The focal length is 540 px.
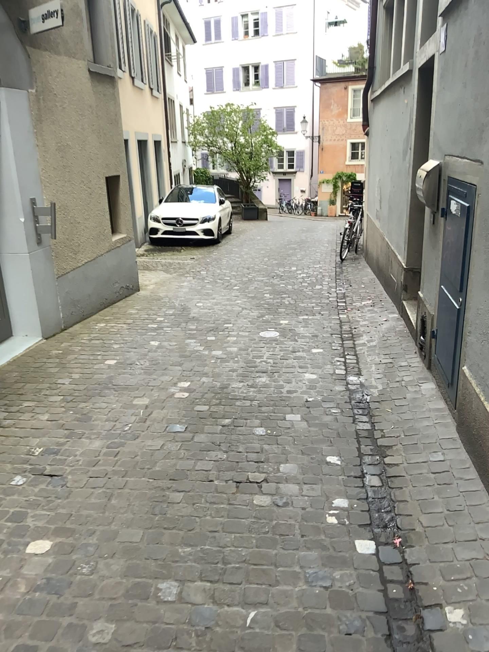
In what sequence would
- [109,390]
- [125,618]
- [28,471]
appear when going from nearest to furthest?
[125,618] < [28,471] < [109,390]

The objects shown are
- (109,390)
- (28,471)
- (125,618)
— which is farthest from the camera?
(109,390)

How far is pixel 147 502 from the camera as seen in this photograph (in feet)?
8.28

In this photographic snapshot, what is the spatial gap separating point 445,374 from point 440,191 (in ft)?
3.75

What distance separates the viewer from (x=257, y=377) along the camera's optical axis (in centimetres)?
405

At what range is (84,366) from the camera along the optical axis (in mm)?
4285

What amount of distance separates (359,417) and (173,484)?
1.29 metres

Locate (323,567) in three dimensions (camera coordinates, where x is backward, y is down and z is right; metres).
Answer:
(-2.09, 0.97, 0.31)

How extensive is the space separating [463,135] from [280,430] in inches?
77.5

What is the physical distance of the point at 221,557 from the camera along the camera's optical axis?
215 centimetres

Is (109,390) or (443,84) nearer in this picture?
(443,84)

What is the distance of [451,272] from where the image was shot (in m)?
3.19

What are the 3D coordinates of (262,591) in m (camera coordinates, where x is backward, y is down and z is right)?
(-1.98, 1.00, 0.07)

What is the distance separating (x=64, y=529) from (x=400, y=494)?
5.00 ft

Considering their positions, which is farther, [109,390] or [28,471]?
[109,390]

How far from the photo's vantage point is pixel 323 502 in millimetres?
2510

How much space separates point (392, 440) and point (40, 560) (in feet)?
6.15

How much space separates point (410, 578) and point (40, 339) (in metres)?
3.92

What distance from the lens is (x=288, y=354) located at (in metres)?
4.55

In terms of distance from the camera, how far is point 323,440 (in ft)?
10.1

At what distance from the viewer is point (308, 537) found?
7.44ft

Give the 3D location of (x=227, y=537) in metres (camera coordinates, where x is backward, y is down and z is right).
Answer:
(-2.27, 0.92, -0.07)

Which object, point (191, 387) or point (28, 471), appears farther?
point (191, 387)
